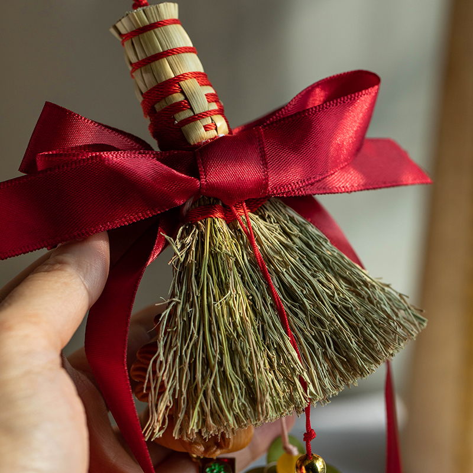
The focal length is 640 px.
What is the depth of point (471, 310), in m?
0.298
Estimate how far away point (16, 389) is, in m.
0.166
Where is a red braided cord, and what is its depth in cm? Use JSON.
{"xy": [282, 316], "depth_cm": 18.7}
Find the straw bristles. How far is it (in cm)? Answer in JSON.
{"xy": [248, 334], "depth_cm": 18.1}
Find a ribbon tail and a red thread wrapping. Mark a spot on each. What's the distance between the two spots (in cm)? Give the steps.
Ribbon tail: pixel (322, 223), depth ≈ 23.0 cm
Red thread wrapping: pixel (166, 114), depth ≈ 20.3 cm
Offset in the image plane ≈ 6.3 cm
Depth offset = 23.0 − 20.3 = 2.7 cm
Straight-line distance = √(offset in the image plane² + depth offset²) = √(6.3² + 2.7²) = 6.9 cm
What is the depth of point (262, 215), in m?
0.213
